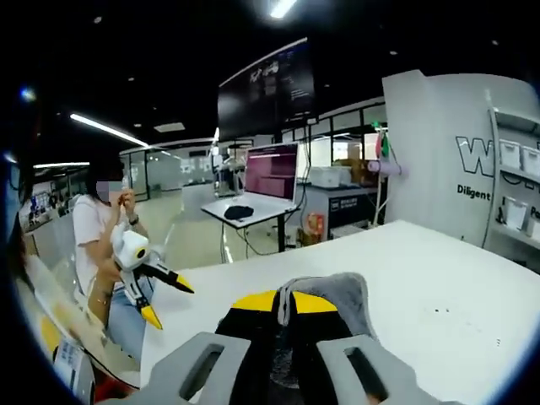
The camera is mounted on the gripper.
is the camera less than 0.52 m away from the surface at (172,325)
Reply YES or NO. YES
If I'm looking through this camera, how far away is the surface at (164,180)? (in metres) I'd estimate 5.182 m.
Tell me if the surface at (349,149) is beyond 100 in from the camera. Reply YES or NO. YES
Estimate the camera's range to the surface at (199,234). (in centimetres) 285.6 cm or so.
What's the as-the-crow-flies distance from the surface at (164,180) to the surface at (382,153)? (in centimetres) Approximately 623.5 cm.
